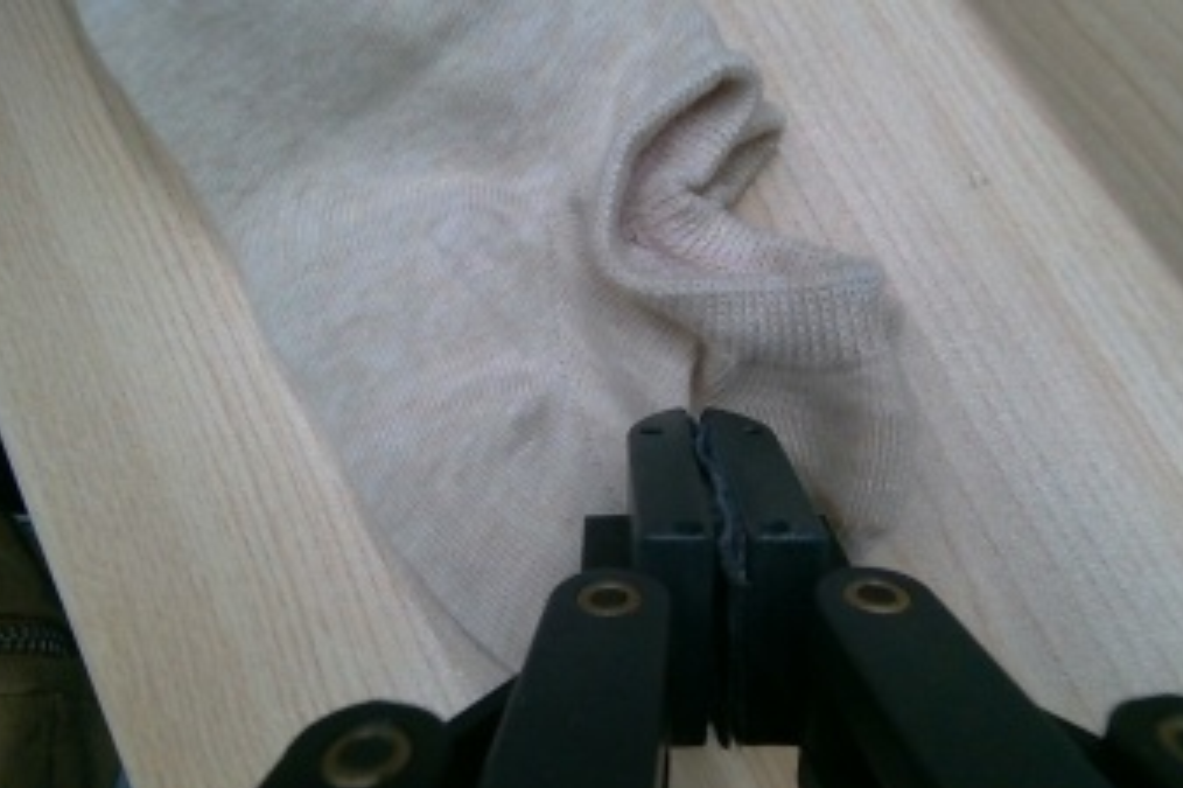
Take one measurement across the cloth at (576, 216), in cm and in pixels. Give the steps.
Actual size: about 8.9 cm
Edge pixels: (292, 380), (769, 106)
Size in pixels = sqrt((769 - 292)^2 + (380 - 106)^2) = 550 px
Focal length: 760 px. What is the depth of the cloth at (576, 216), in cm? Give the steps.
Depth = focal length * actual size / size in pixels = 760 * 8.9 / 550 = 12.3 cm
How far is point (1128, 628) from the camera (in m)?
0.107
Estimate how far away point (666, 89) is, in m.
0.119
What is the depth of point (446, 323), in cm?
12.3
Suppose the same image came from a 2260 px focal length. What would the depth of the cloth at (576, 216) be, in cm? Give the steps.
Depth = focal length * actual size / size in pixels = 2260 * 8.9 / 550 = 36.6 cm
